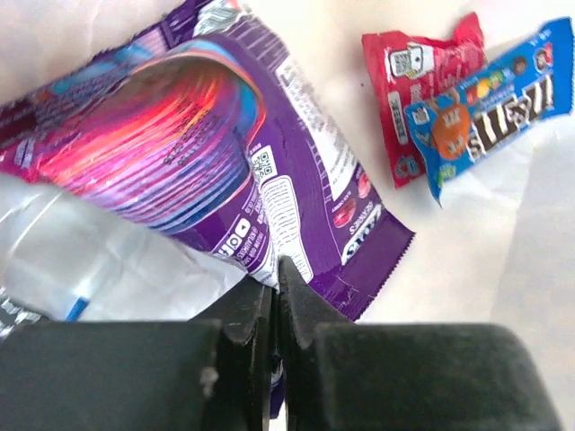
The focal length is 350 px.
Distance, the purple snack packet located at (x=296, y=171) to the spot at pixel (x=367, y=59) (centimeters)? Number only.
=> 9.6
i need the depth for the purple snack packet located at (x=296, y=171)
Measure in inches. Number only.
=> 5.3
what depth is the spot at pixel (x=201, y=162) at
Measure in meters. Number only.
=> 0.098
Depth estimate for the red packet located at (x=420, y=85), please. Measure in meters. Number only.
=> 0.199
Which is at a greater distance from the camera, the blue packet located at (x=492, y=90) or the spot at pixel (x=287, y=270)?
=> blue packet located at (x=492, y=90)
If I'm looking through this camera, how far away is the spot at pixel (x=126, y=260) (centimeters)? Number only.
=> 17.0
